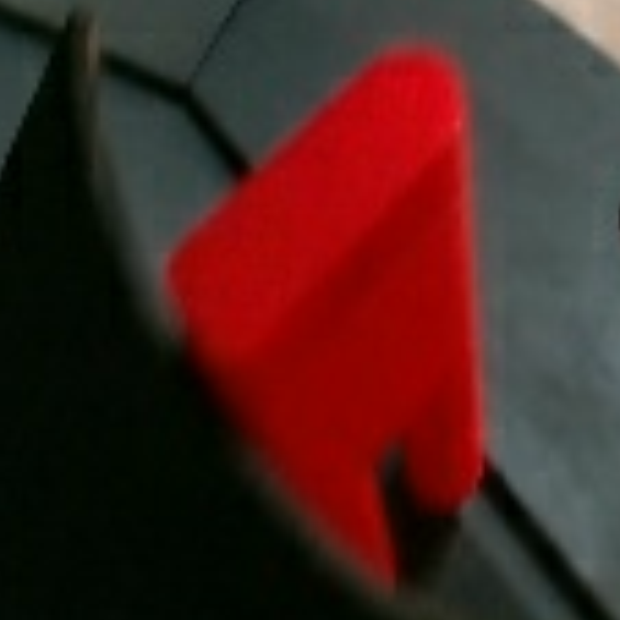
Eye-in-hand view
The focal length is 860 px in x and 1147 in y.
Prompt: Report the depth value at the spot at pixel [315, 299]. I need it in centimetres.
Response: Around 12.9 centimeters.

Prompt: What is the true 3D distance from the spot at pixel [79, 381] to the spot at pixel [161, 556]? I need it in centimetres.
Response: approx 2.9 centimeters

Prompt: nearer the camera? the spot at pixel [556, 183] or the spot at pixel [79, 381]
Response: Going with the spot at pixel [79, 381].

